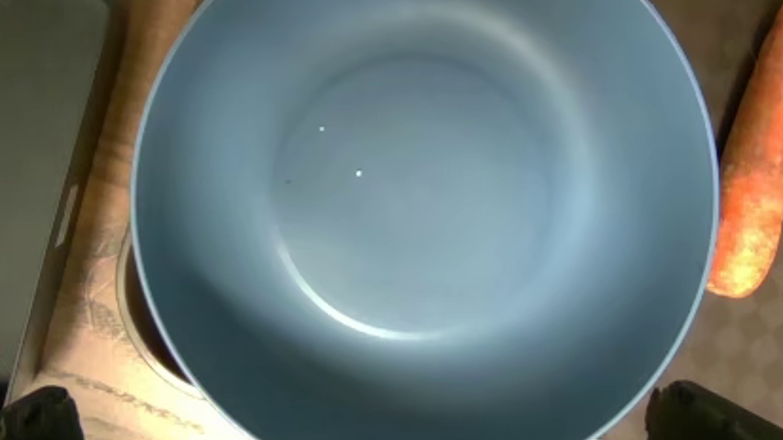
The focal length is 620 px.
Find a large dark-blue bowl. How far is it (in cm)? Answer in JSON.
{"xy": [425, 181], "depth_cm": 25.2}
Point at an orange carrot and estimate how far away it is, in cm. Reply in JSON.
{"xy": [759, 158], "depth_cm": 24.3}
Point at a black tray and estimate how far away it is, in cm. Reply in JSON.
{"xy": [21, 69], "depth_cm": 23.6}
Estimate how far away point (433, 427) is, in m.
0.23
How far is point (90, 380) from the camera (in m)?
0.25
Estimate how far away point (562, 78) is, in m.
0.24
